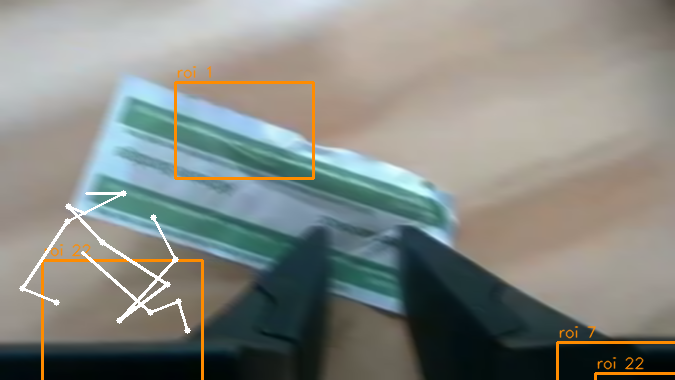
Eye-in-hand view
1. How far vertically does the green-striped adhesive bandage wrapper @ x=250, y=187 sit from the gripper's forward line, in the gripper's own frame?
7 mm up.
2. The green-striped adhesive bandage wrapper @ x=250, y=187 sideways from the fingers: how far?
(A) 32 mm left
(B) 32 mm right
A
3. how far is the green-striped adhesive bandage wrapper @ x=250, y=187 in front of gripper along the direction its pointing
19 mm.
